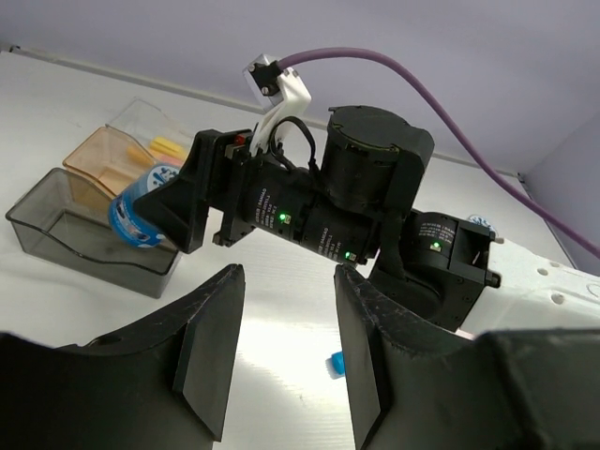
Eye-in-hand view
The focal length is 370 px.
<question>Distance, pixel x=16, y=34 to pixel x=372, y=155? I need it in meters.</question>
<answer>I get 0.667 meters.</answer>
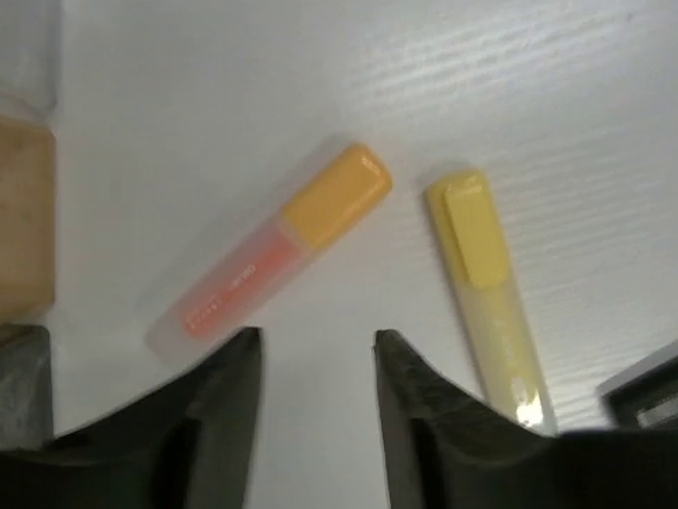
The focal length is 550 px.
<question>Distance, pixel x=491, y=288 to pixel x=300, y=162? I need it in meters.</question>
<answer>I get 0.091 meters.</answer>
